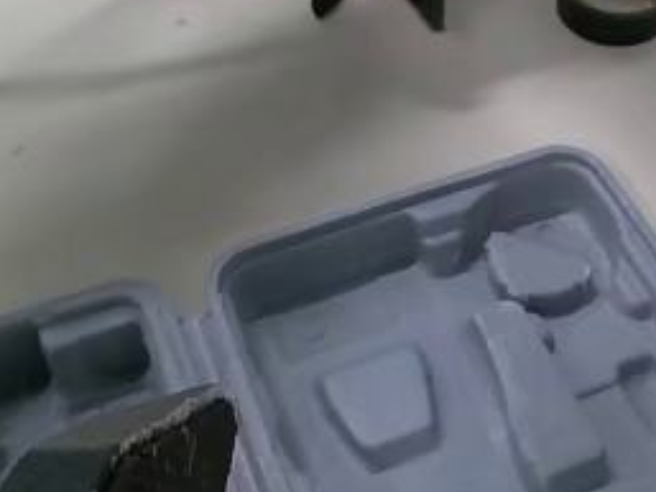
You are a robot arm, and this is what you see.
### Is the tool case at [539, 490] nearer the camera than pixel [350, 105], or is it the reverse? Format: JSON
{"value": "tool case at [539, 490]"}

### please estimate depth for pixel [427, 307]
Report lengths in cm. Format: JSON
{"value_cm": 27.9}

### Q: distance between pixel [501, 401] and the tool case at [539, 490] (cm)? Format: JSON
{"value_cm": 2.8}

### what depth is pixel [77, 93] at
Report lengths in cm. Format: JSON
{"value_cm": 36.5}

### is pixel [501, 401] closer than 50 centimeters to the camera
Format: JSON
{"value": true}

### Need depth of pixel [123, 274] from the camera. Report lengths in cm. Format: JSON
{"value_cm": 30.6}

